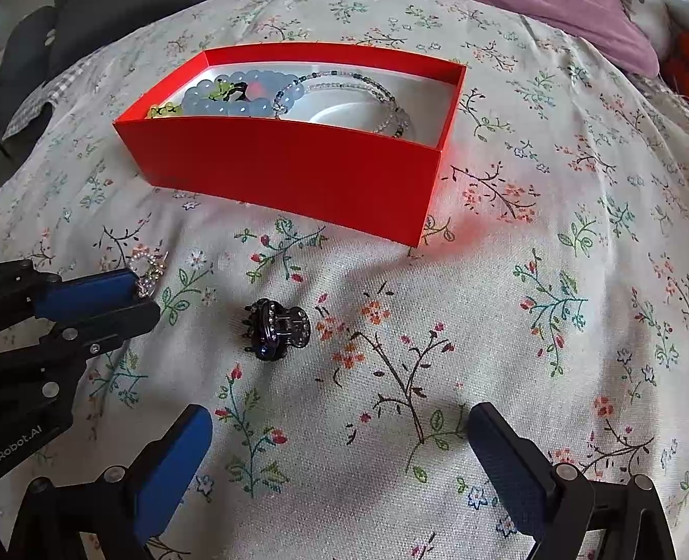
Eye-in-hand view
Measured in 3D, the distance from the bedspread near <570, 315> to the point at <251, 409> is 14.5cm.
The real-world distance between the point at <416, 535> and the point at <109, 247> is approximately 21.1cm.
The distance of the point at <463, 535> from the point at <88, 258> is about 24.0cm.
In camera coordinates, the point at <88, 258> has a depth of 15.0cm.
